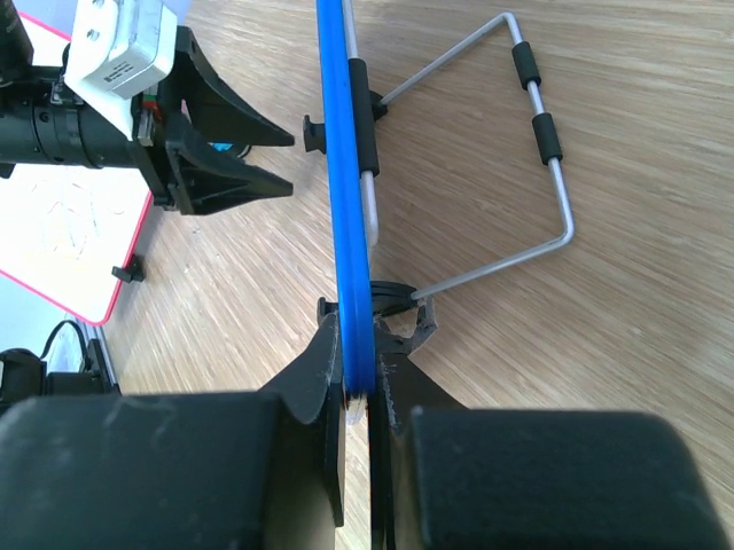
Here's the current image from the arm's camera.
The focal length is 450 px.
What depth would a depth sensor at the camera report for the point at (280,84)? I need it in centimetres. Leave out the unit.
Answer: 44.6
Which sits in front relative to the camera, the point at (233,237) or the point at (17,92)?
Answer: point at (17,92)
What's the depth to the point at (623,157)? I need it in centimetres. Leave out the unit.
Answer: 20.9
Range to the point at (161,367)? I need it in centimetres. Leave out the unit.
Answer: 53.0
Taking depth into account, what's the distance between the point at (280,84) and the point at (233,237)? I need it in centimetres. Leave out the unit.
Answer: 16.1
Does the point at (596,293) sit beyond the 11 centimetres mark from the camera?
Answer: Yes
Please compute the straight-line distance between the point at (596,293) and the point at (267,140). I need it in centimetres. Leave out the unit.
Answer: 27.6
Where along the depth axis is the point at (267,140), counting from the camera? I need it in centimetres. Leave out the unit.
Answer: 36.9
